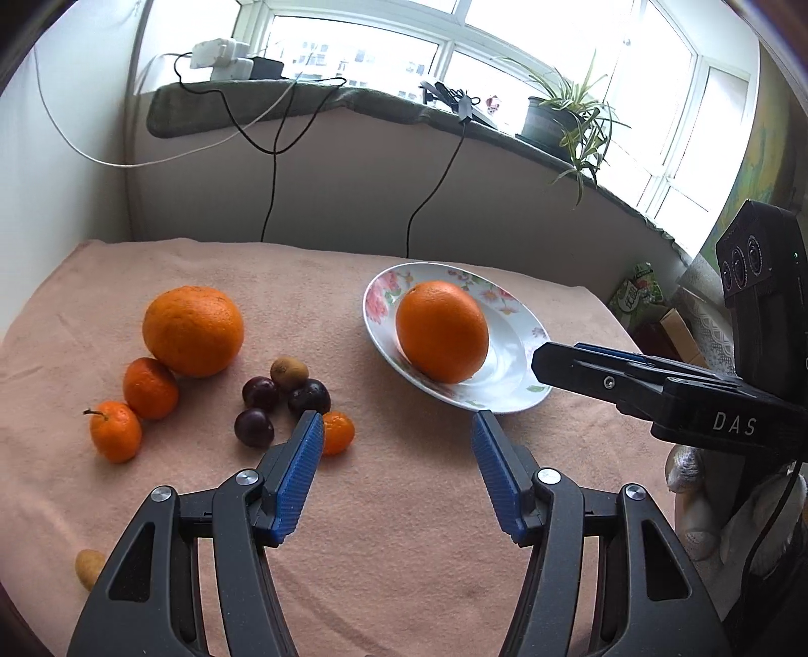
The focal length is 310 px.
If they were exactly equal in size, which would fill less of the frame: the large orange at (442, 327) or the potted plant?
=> the potted plant
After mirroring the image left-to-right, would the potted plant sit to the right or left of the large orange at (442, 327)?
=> left
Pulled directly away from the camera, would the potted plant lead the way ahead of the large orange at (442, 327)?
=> yes
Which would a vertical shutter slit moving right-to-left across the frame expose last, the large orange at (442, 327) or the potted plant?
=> the large orange
